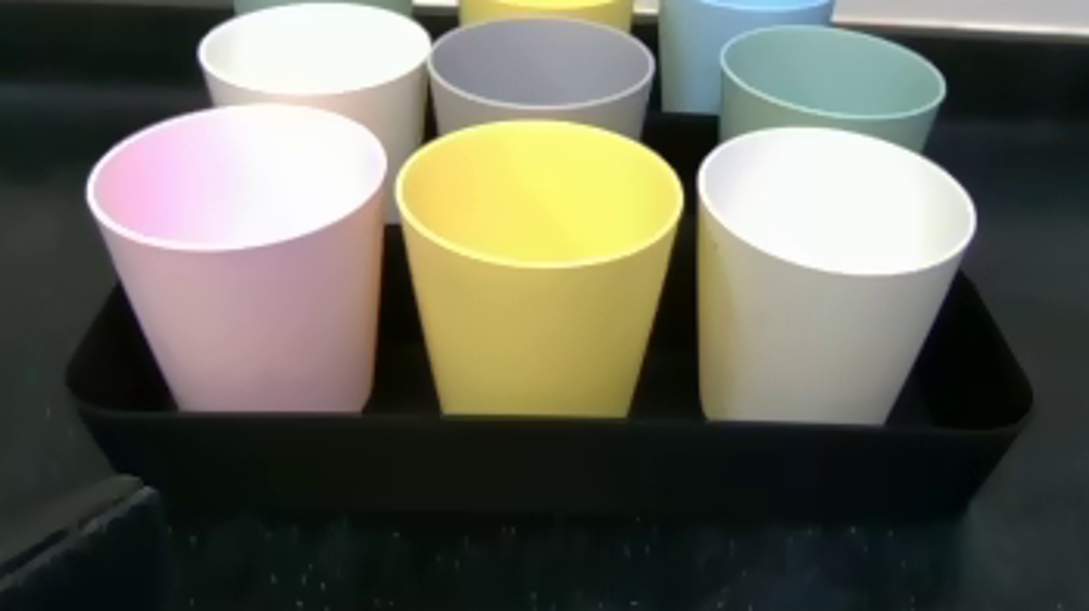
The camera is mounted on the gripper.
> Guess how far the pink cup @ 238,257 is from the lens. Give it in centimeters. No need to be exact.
24cm
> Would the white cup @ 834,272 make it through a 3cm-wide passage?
No
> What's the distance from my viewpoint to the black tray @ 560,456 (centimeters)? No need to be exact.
26cm
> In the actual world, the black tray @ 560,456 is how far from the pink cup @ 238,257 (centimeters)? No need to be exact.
9cm
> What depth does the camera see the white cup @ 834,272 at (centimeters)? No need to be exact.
24cm
